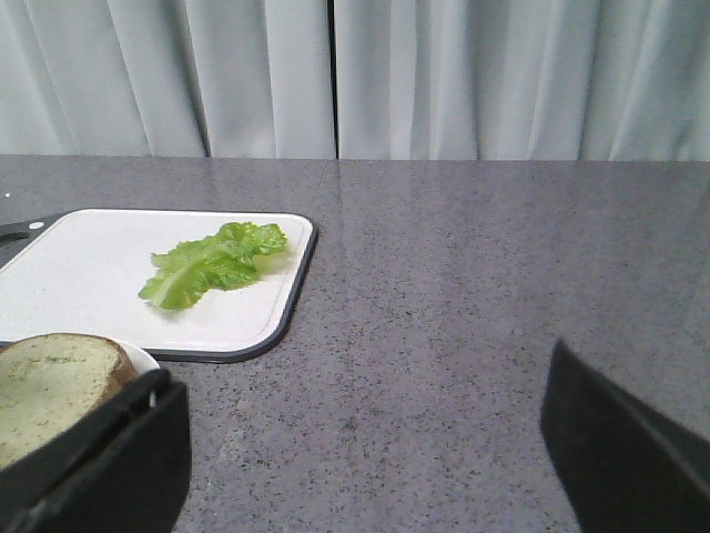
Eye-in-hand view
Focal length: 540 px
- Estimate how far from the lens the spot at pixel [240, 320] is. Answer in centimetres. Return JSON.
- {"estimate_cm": 47}
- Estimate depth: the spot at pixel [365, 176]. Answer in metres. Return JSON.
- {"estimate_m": 0.74}
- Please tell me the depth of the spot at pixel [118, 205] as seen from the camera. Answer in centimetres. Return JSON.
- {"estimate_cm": 69}
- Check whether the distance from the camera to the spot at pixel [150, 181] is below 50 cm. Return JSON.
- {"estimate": false}
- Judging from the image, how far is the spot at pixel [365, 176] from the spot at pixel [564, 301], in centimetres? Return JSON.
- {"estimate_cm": 34}
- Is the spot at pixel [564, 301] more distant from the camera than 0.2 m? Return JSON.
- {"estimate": true}
